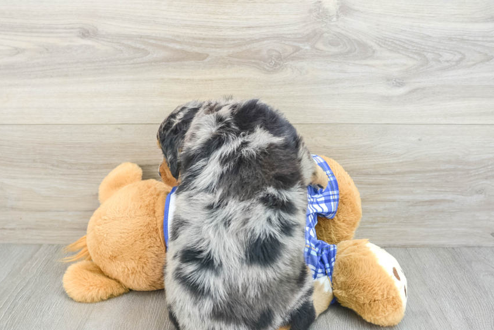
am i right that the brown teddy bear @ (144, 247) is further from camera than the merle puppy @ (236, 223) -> yes
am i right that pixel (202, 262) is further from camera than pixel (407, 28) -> no
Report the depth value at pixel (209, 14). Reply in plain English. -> Around 59.7cm.
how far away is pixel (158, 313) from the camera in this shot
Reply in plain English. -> 57.9cm, roughly.
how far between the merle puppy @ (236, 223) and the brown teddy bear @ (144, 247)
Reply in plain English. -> approx 16.3cm
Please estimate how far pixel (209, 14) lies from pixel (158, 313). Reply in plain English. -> Close to 37.7cm.
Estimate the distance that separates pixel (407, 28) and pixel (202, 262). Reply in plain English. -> My estimate is 39.5cm.
